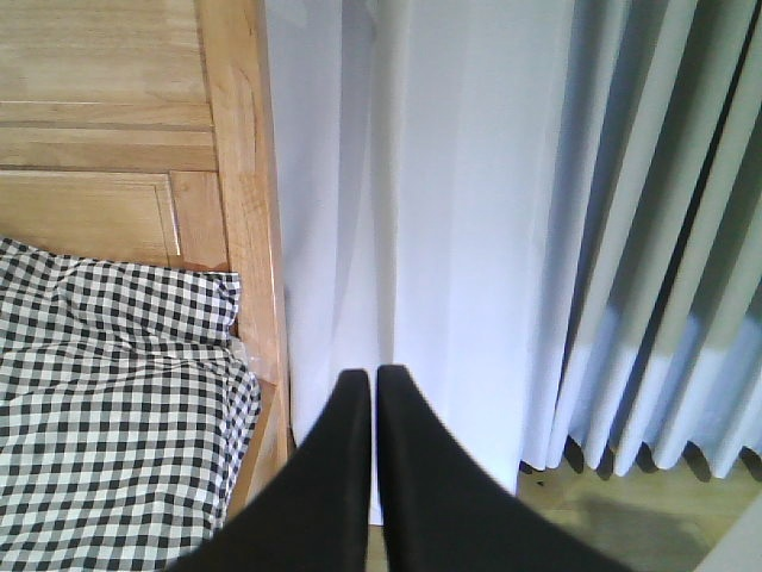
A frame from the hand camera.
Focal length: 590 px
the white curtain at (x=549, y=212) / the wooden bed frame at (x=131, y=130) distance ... 57.7 cm.
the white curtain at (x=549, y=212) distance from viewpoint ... 86.0 cm.
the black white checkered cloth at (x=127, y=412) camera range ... 64.2 cm.
